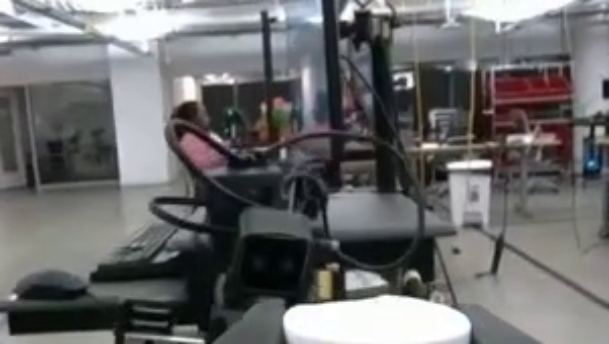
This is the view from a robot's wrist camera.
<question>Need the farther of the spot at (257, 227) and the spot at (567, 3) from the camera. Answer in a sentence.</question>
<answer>The spot at (567, 3) sits farther back.</answer>
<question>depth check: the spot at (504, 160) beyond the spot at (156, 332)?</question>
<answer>Yes</answer>
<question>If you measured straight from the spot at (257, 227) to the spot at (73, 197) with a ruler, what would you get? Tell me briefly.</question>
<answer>About 5.25 meters.</answer>
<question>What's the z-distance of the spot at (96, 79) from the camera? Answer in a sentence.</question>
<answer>It's 5.44 meters away.</answer>
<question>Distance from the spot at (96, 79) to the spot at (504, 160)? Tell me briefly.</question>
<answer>Approximately 3.49 meters.</answer>
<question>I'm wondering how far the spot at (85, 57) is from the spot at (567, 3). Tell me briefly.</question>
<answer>Close to 3.94 meters.</answer>
